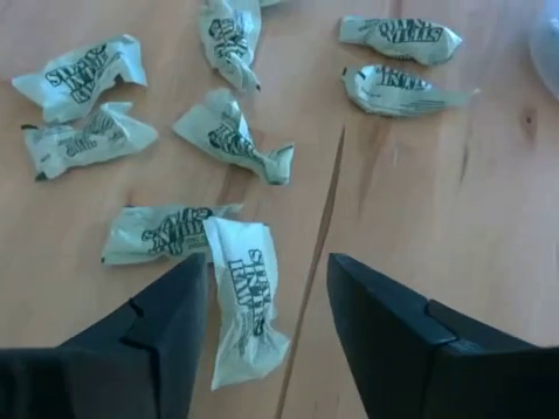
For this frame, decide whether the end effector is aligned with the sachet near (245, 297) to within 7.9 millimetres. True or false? False
